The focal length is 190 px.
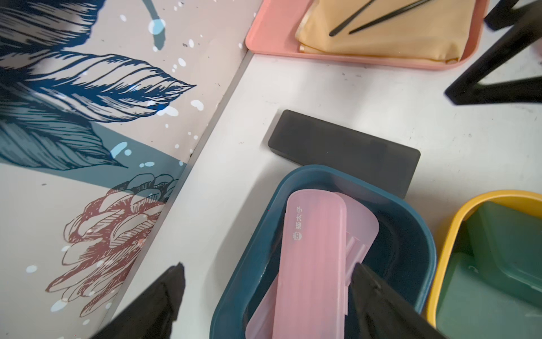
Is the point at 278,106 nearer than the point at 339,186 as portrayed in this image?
No

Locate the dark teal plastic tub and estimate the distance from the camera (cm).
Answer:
(423, 234), 17.5 cm

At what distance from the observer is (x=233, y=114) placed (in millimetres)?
385

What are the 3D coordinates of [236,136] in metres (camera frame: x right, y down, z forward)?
(-0.060, -0.052, 0.365)

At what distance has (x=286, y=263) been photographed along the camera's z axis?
0.234 metres

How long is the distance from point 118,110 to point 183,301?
0.303m

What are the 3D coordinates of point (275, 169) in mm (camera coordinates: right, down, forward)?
(14, 5, 319)

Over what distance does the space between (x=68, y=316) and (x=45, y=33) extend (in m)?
0.407

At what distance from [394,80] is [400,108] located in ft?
0.158

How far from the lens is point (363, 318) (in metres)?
0.085

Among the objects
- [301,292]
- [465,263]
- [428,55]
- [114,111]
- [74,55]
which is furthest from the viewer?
[114,111]

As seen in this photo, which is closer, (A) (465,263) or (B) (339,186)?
(A) (465,263)

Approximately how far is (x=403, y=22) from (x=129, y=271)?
0.651 meters

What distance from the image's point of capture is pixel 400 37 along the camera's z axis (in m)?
0.300

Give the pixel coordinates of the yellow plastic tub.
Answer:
[498, 195]

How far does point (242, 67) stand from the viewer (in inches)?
17.03

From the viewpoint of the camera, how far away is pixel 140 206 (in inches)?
14.46

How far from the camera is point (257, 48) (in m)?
0.404

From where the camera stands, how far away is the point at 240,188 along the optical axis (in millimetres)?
331

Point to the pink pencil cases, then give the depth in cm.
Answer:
(314, 249), 22.8 cm
